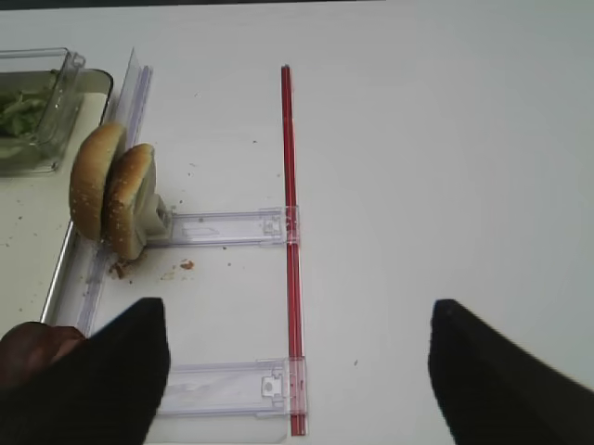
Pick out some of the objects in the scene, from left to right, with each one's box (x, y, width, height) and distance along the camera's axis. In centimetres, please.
- clear plastic container: [0, 48, 84, 127]; 47.3 cm
- dark red round object: [0, 322, 85, 67]; 27.9 cm
- white tray: [0, 70, 112, 262]; 41.3 cm
- bread bun: [69, 122, 57, 119]; 31.1 cm
- bread bun: [106, 144, 62, 117]; 34.2 cm
- clear plastic rail: [148, 208, 151, 40]; 40.9 cm
- clear plastic rail: [158, 358, 148, 59]; 32.7 cm
- red strip: [281, 66, 25, 370]; 31.4 cm

